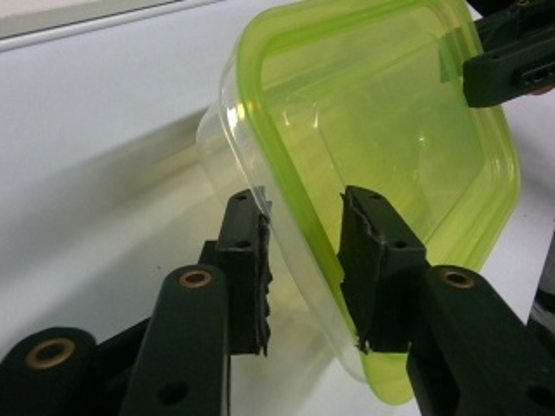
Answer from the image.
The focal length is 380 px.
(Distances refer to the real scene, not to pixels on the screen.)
(1) What distance is there between the spot at (529, 61) and the spot at (391, 143)?
Solution: 2.6 in.
(2) Depth-wise, the spot at (451, 233) or the spot at (529, 61): which comes first?
Solution: The spot at (529, 61).
(3) What's the depth of the container seen at (387, 130) in this frame?
Solution: 7.5 in.
(4) For the spot at (240, 328) and the spot at (101, 278), which is farther from the camera?
Solution: The spot at (101, 278).
(5) Depth of the spot at (422, 144) from the viewer?
Solution: 7.9 in.
(6) Tell me the distance between the camera and the spot at (346, 85).
Solution: 7.0 in.
(7) 6 in — is the spot at (391, 143) closer than that to the camera? (yes/no)
Solution: No.
